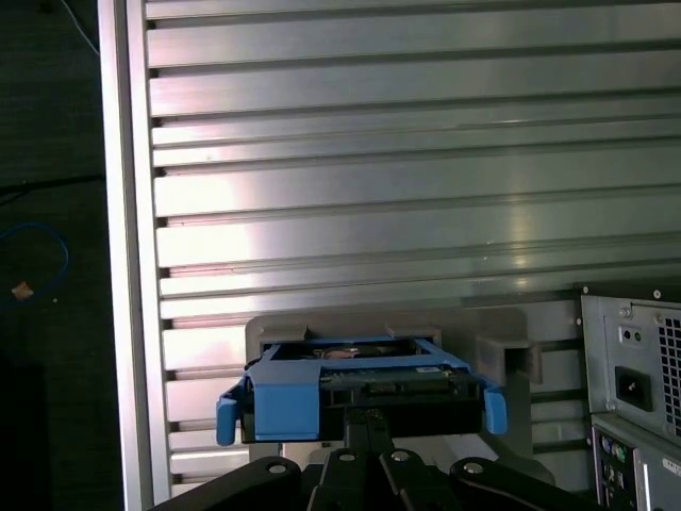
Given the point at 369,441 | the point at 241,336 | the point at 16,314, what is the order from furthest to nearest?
1. the point at 16,314
2. the point at 241,336
3. the point at 369,441

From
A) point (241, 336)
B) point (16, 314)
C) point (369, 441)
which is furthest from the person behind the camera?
point (16, 314)

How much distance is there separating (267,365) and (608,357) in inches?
10.25

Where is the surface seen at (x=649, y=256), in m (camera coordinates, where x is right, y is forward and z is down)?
(0.250, 0.336, -0.003)

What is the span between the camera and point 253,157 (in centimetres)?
32.9

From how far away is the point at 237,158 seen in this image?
32.9 centimetres

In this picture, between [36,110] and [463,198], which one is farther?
[36,110]

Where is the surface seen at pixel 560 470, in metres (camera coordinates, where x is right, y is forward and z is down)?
(0.173, 0.329, 0.166)

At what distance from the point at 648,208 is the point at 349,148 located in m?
0.247

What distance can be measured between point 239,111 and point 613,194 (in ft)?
1.012

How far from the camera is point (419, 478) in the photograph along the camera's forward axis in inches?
3.86

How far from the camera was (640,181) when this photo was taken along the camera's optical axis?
0.337 m

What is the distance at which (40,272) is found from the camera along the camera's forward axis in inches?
44.24

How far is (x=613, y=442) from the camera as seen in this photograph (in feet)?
0.964

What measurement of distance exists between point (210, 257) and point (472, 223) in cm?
20.8

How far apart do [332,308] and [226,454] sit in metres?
0.139

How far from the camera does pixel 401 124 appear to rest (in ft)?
1.091

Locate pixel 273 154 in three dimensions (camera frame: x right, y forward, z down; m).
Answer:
(-0.052, 0.330, -0.082)

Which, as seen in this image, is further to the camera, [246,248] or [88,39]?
[88,39]

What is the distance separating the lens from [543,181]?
1.099 feet

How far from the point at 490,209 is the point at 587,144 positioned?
9.9 centimetres

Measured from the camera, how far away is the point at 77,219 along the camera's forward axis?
112.9 cm

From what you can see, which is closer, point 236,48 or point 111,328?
point 236,48
